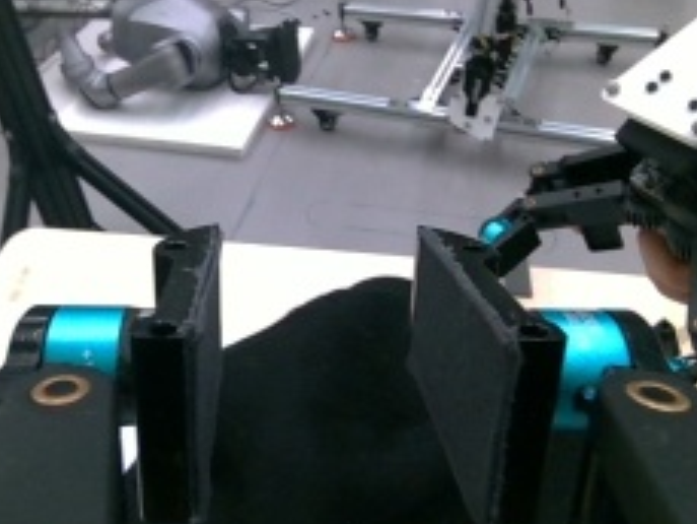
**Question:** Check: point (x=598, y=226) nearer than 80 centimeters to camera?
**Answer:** Yes

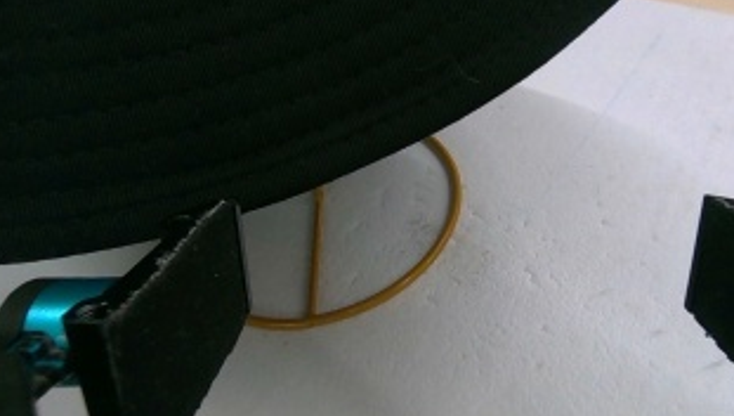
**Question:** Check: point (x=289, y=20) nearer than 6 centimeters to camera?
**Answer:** No

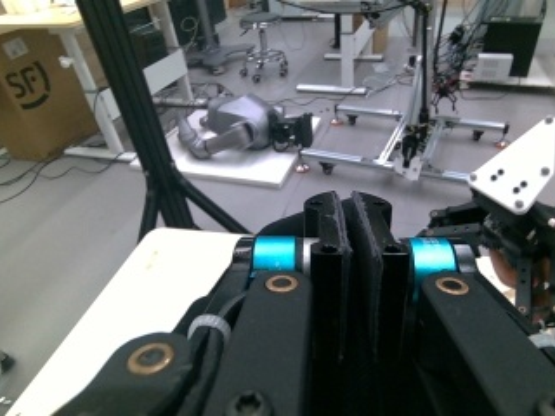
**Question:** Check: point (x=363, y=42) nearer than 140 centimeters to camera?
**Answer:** No

